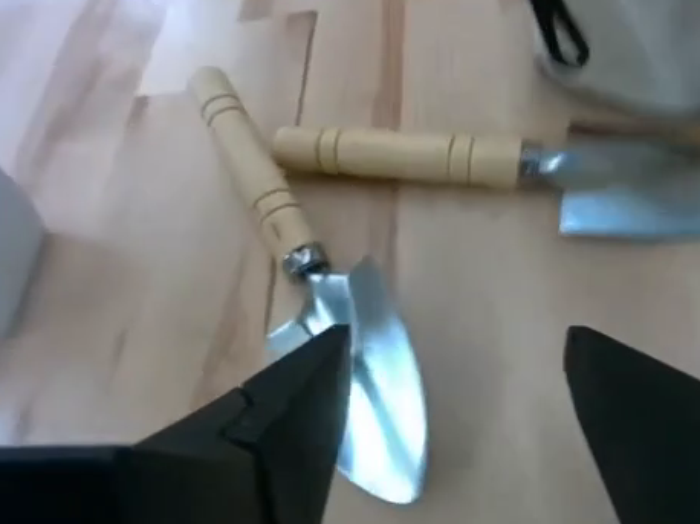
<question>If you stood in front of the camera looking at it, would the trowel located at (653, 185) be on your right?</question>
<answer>No</answer>
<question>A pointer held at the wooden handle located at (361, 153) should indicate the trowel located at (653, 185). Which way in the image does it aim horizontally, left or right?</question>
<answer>Right</answer>
